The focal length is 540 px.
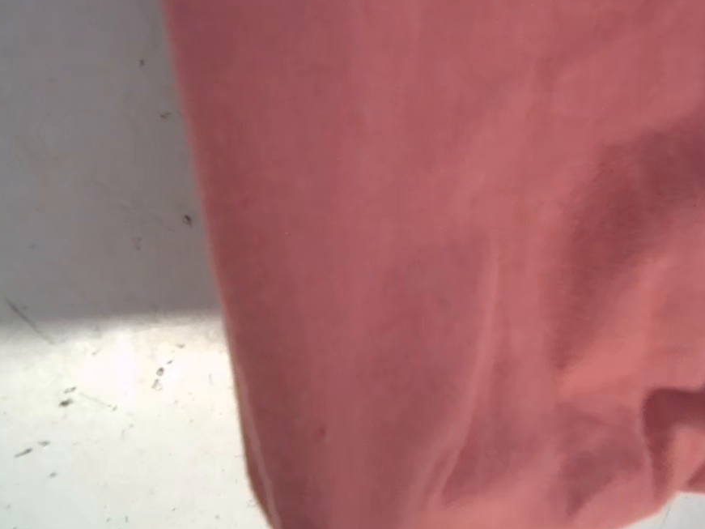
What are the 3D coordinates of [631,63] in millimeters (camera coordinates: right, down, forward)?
(60, -40, 118)

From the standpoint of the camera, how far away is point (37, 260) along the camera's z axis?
108 mm

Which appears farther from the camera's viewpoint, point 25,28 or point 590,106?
point 590,106

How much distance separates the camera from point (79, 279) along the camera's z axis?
0.370ft

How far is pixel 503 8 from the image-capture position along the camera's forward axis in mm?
104

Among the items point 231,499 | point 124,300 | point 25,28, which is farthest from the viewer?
point 231,499

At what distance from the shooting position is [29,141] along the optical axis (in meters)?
0.101

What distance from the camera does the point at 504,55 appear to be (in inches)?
4.23

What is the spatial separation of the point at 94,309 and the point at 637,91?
0.126 meters

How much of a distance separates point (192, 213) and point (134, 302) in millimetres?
22

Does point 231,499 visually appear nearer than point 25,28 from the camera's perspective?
No

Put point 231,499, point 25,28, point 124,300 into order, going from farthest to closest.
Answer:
point 231,499 > point 124,300 > point 25,28

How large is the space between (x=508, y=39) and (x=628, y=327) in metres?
0.078

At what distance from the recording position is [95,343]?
0.119 metres

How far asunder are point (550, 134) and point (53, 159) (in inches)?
3.96

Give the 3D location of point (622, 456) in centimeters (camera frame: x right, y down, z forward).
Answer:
(8.3, 5.5, 16.7)

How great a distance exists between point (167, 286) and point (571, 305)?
0.096 meters

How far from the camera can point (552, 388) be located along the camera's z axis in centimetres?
14.4

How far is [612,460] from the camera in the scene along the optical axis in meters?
0.166

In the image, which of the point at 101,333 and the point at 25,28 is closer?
the point at 25,28

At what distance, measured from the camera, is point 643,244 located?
132 mm

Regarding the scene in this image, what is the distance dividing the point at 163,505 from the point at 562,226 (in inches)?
4.69

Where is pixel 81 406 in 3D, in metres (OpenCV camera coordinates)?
(-0.061, 0.030, 0.122)
